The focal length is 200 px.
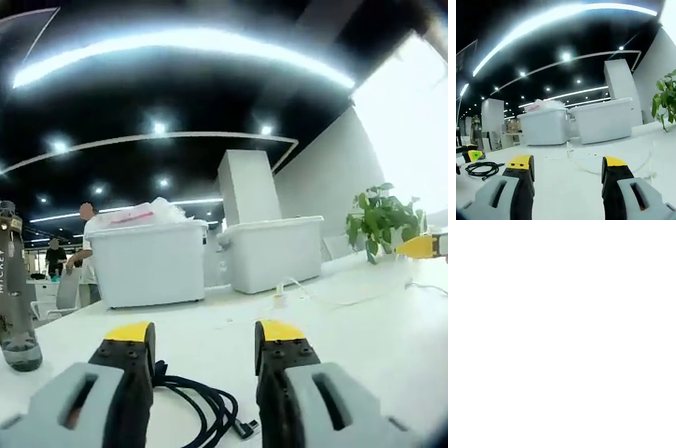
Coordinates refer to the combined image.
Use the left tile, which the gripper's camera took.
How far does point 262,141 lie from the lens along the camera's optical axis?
3382 millimetres

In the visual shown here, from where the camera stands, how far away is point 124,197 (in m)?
4.41

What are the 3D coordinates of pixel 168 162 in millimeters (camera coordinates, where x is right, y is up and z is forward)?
(-1045, 1196, 3536)

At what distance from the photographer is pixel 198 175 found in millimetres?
4171

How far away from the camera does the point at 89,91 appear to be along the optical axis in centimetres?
156.8

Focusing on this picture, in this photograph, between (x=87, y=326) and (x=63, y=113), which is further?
(x=63, y=113)

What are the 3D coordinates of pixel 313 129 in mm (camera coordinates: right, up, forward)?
(1609, 1660, 2940)

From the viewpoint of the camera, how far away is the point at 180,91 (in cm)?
203.6

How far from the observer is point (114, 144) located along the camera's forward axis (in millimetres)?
2735

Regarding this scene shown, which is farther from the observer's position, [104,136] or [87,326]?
[104,136]

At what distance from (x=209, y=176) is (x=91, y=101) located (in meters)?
2.97

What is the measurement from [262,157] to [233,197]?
0.97 meters

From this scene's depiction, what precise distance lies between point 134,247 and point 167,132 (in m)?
2.46

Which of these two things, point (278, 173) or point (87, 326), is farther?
point (278, 173)

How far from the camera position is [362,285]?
0.41m

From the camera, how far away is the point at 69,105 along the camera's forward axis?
1.62 m

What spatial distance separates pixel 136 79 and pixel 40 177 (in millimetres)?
3022
